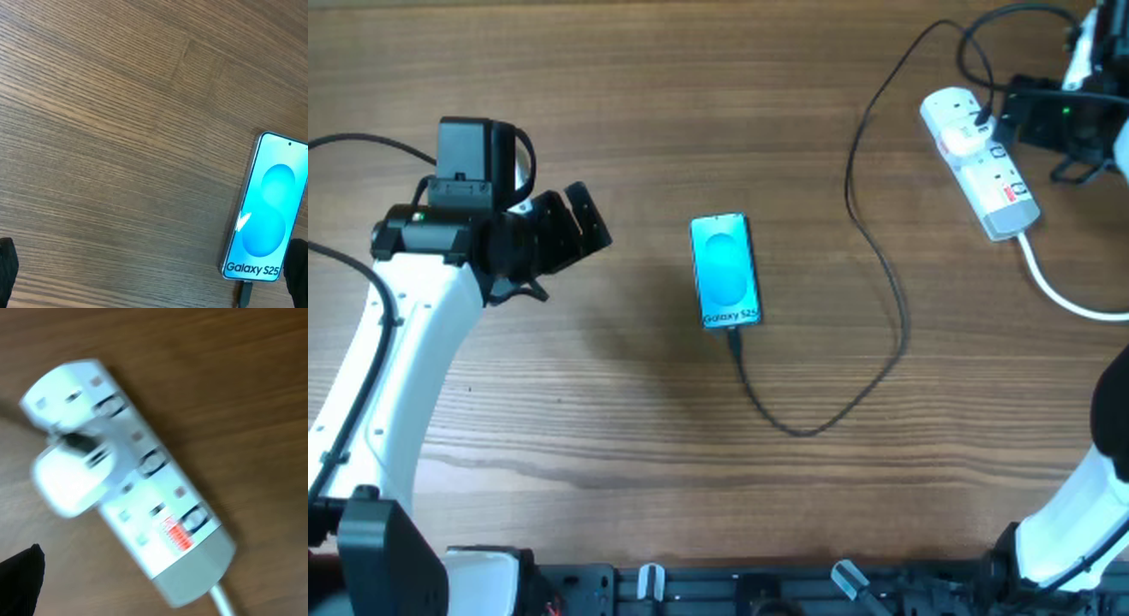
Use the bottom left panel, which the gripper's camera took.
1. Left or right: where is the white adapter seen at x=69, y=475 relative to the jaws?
Easy: left.
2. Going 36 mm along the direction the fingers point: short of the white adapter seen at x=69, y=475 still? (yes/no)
Yes.
